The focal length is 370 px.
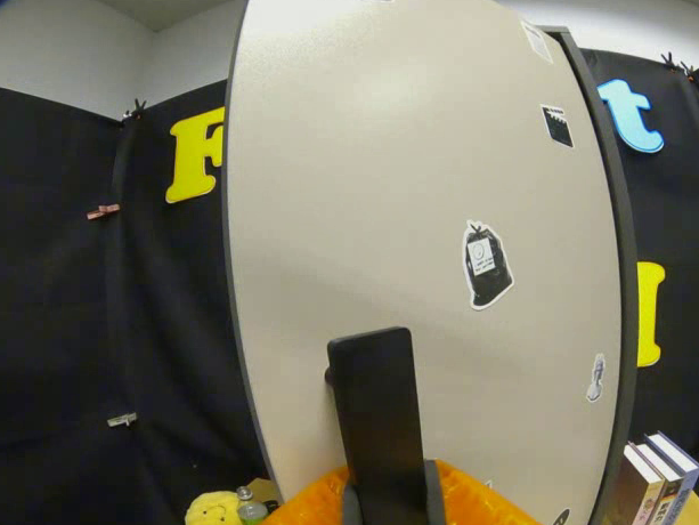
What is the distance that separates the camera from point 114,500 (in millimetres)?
659

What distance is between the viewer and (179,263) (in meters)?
0.916

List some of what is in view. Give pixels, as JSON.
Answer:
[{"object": "small bottle", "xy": [250, 507]}]

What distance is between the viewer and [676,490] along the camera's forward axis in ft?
0.723

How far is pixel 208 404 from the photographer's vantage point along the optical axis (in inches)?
33.74

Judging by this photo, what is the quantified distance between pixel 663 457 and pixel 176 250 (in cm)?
111.1

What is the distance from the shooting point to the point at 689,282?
23.26 inches

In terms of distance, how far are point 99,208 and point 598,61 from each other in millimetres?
1434

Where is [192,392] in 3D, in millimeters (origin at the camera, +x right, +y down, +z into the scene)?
(-425, 370, 867)

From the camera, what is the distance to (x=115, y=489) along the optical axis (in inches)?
26.89

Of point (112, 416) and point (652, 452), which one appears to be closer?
point (652, 452)

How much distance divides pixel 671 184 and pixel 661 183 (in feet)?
0.089

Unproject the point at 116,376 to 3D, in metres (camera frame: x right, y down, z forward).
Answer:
(-0.657, 0.325, 0.845)

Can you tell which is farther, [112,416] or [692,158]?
[112,416]

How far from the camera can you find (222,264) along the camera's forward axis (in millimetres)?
886

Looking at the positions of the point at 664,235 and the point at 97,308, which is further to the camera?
the point at 97,308

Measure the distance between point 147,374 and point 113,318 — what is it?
0.201 meters

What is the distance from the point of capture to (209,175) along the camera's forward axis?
91.1 centimetres
